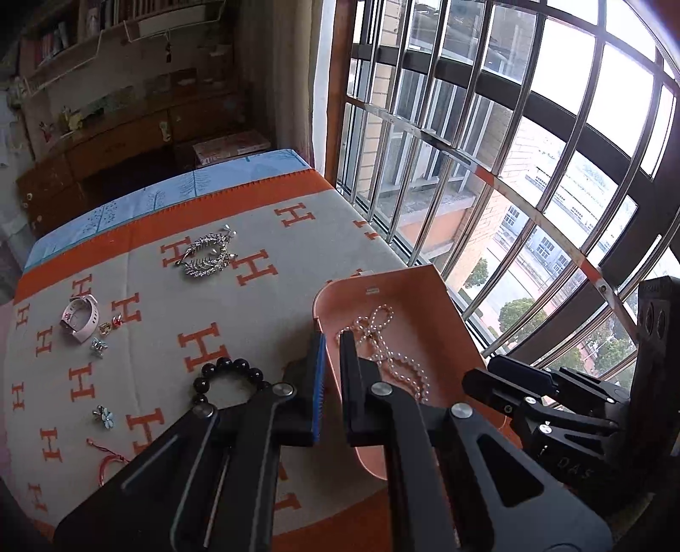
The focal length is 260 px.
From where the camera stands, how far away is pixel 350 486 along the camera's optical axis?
15.7 centimetres

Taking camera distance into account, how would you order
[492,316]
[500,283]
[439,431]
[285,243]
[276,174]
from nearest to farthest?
1. [439,431]
2. [285,243]
3. [276,174]
4. [500,283]
5. [492,316]

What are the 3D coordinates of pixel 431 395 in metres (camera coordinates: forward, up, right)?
(0.212, -0.121, 0.092)

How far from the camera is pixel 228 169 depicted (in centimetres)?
46.5

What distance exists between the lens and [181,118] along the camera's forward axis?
78.5cm

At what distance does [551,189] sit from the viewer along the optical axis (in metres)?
0.337

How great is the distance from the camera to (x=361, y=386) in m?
0.089

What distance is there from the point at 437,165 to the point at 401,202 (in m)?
0.171

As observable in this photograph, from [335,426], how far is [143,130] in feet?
3.757

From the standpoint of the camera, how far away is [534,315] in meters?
0.447

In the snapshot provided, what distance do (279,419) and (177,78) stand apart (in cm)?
167.3

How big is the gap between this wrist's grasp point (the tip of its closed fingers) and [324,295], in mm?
102

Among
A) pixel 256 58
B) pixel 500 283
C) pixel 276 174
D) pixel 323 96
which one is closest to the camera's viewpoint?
pixel 276 174

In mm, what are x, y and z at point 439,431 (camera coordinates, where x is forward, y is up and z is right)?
(69, -55, 35)

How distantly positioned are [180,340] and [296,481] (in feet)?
0.577

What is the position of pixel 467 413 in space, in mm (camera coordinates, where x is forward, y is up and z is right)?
(68, -49, 44)

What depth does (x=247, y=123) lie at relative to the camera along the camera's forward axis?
961mm

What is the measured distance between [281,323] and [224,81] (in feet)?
4.112

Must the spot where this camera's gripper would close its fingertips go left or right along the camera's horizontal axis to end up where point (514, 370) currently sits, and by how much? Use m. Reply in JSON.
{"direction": "right", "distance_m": 0.134}

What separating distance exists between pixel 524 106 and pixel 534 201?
0.186m

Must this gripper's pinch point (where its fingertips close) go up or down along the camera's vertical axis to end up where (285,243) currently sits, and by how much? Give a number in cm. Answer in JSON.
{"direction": "up", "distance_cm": 6.5}

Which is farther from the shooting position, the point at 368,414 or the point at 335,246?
the point at 335,246

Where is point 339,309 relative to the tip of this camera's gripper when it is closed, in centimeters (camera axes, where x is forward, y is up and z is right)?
(12.6, -0.8, 0.6)

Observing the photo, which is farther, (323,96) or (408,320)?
(323,96)

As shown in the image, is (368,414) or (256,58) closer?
(368,414)

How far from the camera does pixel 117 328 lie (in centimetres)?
22.2

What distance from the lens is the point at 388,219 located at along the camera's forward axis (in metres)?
0.871
